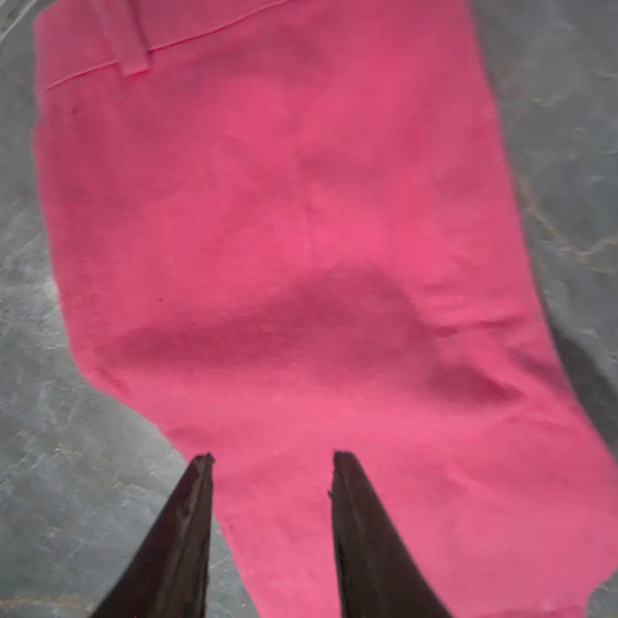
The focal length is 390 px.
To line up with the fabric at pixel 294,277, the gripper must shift right.
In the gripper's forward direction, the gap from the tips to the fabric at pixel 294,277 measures 117 mm.
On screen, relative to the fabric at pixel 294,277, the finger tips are lower.
